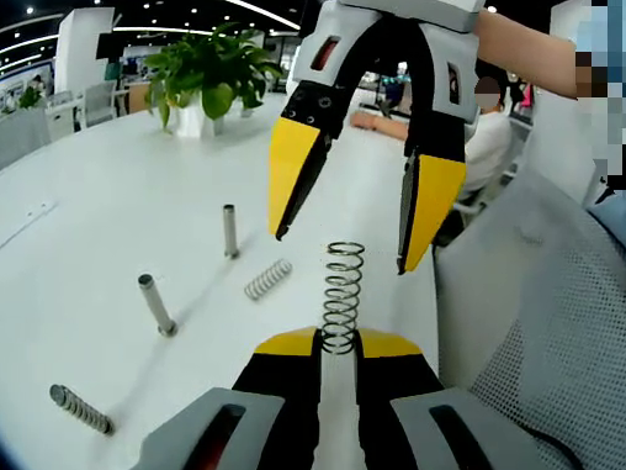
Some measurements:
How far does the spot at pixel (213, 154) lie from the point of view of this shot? 51 cm
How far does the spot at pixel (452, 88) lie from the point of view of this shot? 9 cm
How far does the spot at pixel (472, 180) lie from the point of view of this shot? 87 cm
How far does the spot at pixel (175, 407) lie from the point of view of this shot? 13 cm
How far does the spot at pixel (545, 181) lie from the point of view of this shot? 18 cm
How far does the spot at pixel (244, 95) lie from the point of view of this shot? 59 cm
